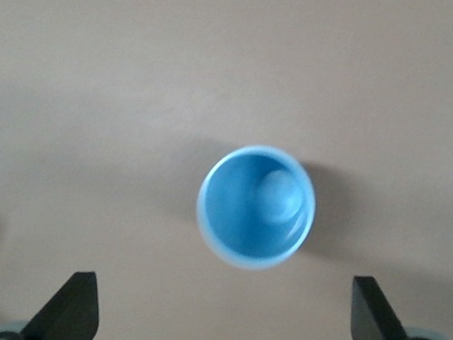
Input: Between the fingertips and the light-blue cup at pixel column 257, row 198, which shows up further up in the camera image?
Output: the light-blue cup at pixel column 257, row 198
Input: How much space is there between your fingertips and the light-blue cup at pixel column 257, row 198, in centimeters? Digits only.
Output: 22.7
